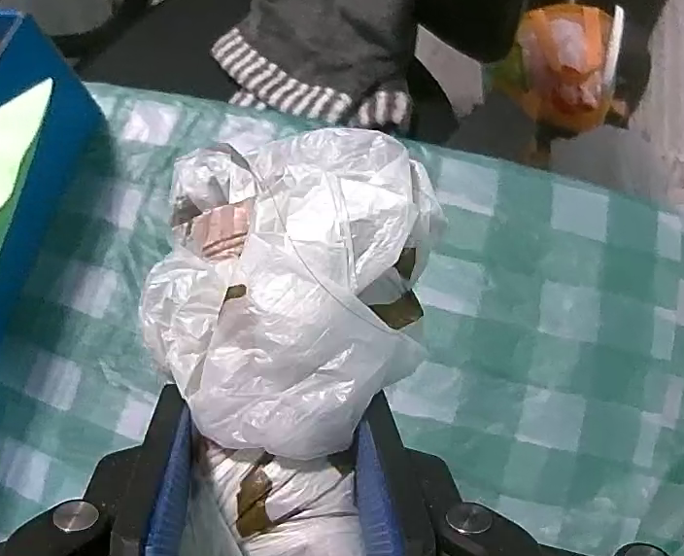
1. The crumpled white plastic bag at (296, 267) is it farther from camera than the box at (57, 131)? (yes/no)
No.
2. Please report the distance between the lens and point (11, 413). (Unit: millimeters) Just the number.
321
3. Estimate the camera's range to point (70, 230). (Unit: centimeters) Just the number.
35.8
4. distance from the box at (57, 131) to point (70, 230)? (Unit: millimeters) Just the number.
65
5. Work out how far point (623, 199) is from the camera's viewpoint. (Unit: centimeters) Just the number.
33.8
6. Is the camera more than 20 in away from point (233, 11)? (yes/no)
Yes.
